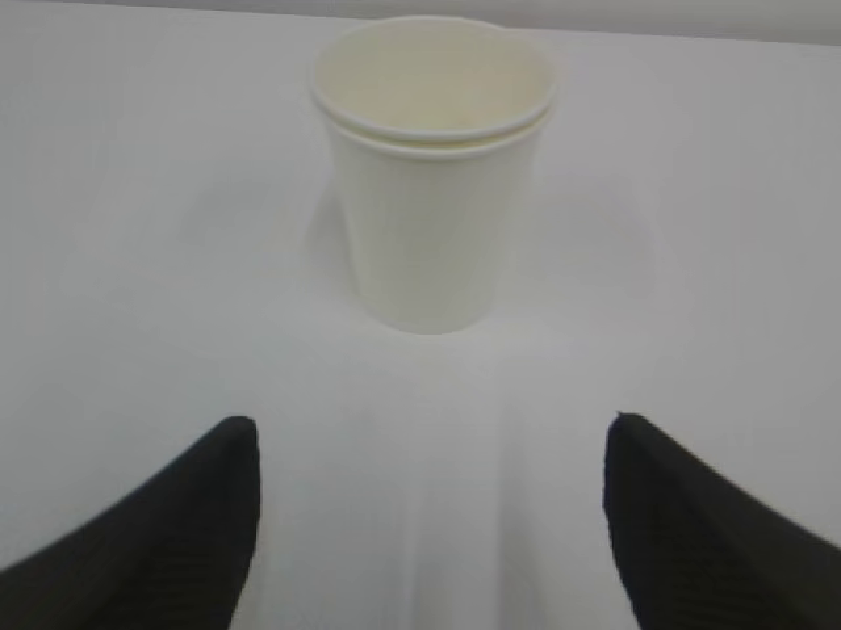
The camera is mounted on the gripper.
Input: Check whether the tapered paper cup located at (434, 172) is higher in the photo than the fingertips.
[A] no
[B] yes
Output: B
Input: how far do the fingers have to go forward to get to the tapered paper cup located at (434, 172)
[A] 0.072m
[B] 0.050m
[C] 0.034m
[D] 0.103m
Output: A
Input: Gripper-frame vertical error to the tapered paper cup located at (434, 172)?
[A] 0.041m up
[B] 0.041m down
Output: A
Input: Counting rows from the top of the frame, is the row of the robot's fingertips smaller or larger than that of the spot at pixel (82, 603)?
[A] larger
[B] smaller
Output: B
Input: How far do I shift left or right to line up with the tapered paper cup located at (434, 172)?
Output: 0.001m to the right.
